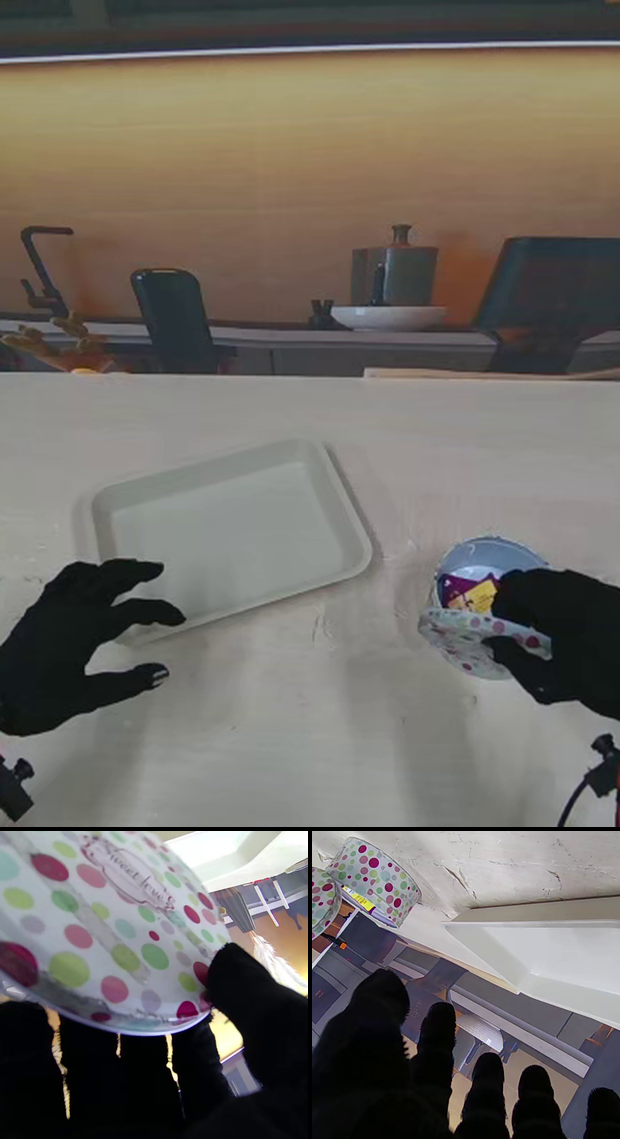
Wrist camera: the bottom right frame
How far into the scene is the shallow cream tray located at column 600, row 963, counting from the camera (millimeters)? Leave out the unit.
299
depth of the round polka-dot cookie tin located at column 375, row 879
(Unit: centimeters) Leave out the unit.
36.2
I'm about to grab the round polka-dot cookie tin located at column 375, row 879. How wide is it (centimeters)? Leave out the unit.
6.6
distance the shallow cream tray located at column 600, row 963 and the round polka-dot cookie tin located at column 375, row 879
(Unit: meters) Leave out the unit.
0.316
